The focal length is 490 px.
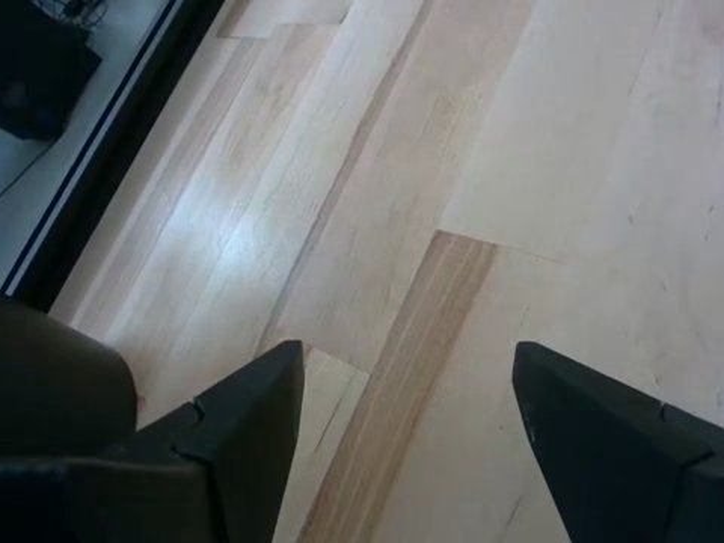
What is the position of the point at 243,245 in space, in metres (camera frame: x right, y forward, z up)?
(-0.049, 0.204, 0.011)

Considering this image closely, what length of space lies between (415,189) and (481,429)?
0.084 metres

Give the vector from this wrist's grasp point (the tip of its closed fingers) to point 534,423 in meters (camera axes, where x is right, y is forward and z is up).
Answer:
(0.023, -0.014, -0.010)

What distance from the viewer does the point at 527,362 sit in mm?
100

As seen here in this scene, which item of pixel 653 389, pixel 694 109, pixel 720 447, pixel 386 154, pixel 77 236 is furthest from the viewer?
pixel 77 236

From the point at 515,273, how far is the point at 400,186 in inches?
2.16

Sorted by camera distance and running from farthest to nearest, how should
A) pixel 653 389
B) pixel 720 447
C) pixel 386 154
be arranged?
pixel 386 154 > pixel 653 389 > pixel 720 447

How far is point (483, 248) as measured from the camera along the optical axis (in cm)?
15.5

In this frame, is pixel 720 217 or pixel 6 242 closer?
pixel 720 217

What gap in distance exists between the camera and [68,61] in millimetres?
2210

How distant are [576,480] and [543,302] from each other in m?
0.067

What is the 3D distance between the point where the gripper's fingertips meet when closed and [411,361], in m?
0.044

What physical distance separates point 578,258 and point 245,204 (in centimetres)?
13.7

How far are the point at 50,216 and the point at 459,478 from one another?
24.0cm

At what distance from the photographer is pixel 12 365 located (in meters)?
0.160

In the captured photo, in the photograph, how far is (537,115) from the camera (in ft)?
0.534

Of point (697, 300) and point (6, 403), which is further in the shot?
point (6, 403)

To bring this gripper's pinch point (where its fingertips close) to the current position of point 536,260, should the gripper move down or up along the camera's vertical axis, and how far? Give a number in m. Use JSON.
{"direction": "up", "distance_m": 0.024}

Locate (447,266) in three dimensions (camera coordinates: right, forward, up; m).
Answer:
(0.028, 0.158, 0.002)

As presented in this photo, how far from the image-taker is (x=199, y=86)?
262 millimetres

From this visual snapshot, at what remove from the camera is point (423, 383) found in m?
0.148

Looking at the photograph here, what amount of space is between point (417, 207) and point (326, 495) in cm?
9.9

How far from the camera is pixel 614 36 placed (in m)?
0.160

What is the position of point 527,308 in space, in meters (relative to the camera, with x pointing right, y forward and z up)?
(0.048, 0.142, -0.011)

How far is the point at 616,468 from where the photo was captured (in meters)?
0.070

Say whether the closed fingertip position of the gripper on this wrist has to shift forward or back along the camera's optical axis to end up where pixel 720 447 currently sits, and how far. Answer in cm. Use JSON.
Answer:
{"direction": "back", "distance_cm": 4.8}
